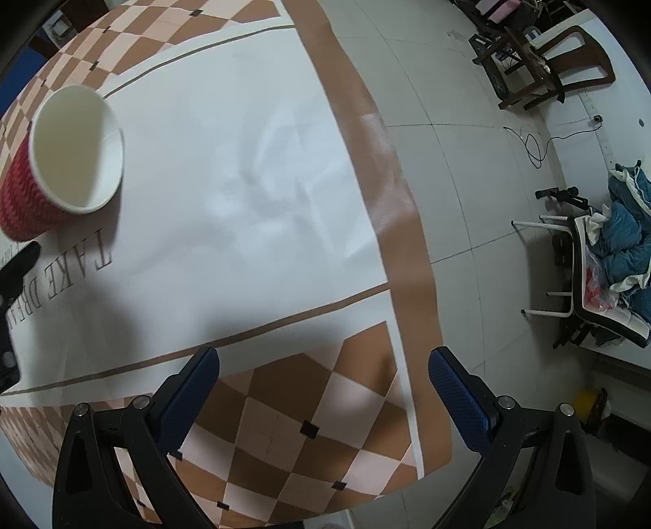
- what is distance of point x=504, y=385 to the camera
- Roughly 112.2 cm.
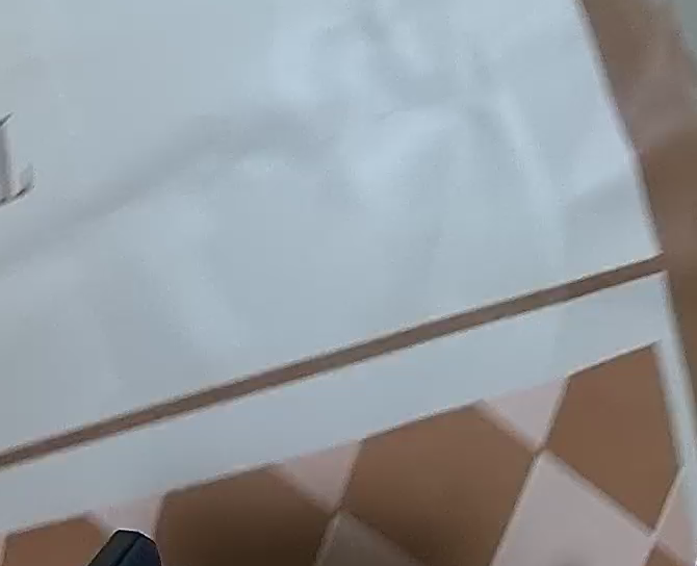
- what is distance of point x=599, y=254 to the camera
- Roughly 15.1 cm.
